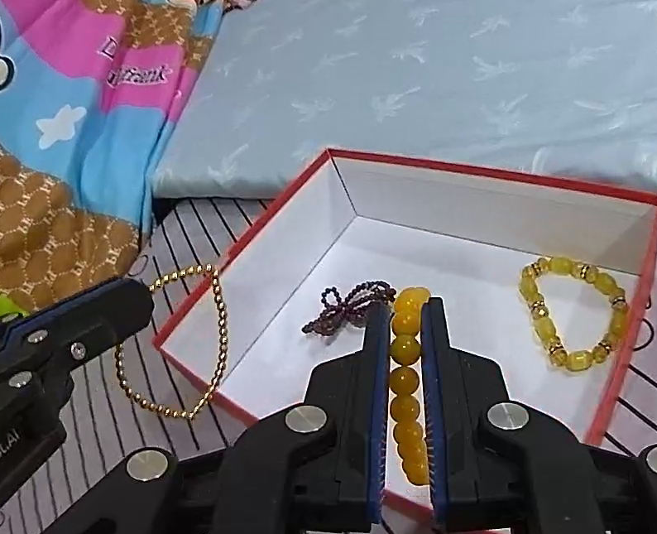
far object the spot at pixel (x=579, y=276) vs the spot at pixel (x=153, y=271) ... The spot at pixel (x=153, y=271).
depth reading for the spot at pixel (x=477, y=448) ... 0.07m.
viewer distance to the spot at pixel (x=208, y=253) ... 0.43m.
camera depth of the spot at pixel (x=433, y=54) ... 0.46m.
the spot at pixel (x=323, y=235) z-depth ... 0.37m.
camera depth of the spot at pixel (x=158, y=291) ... 0.42m.
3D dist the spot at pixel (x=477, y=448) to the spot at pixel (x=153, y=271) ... 0.41m.
